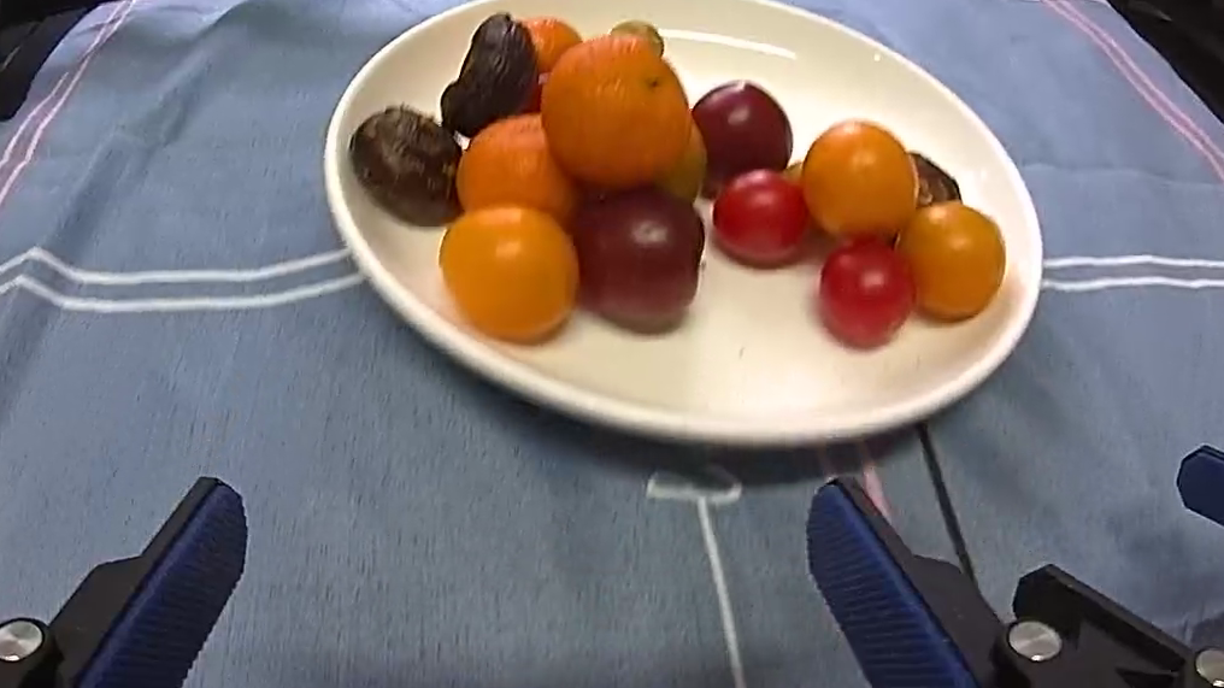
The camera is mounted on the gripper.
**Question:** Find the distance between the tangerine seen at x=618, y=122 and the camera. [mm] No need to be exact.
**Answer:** About 192 millimetres from the camera.

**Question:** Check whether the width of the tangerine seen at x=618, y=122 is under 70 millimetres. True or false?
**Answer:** True

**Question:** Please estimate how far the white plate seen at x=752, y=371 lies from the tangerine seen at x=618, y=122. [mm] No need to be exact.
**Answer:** 81 millimetres or so.

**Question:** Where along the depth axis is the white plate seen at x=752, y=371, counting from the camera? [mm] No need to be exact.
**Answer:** I'd estimate 207 millimetres.

